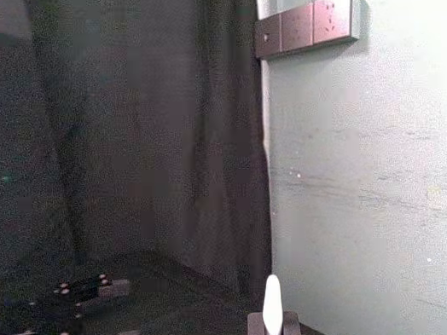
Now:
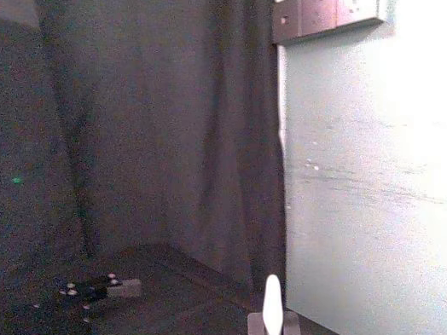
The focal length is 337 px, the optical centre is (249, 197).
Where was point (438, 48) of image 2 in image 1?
[408, 63]
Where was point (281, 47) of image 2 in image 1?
[263, 61]
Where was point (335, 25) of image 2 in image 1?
[313, 42]
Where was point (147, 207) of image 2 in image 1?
[135, 213]
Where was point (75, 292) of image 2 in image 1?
[68, 291]
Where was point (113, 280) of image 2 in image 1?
[103, 280]
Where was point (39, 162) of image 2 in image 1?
[31, 169]
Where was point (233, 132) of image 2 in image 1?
[219, 141]
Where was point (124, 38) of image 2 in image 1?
[115, 51]
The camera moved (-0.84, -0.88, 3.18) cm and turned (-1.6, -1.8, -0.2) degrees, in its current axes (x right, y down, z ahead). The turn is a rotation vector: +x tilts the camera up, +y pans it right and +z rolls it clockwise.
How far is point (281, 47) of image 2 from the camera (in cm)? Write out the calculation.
Match in image 1: (263, 61)
Lens distortion: small
Corrected for the turn = (263, 61) rotated by (1.6, 1.8, 0.2) degrees = (274, 50)
Shift in x = 274 − 281 = -7 px, too small to triangulate
Depth ≈ 81.6 cm
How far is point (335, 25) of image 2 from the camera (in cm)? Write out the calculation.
Match in image 1: (313, 42)
Lens distortion: small
Corrected for the turn = (313, 42) rotated by (1.6, 1.8, 0.2) degrees = (326, 30)
Shift in x = 326 − 335 = -9 px, too small to triangulate
Depth ≈ 67.2 cm
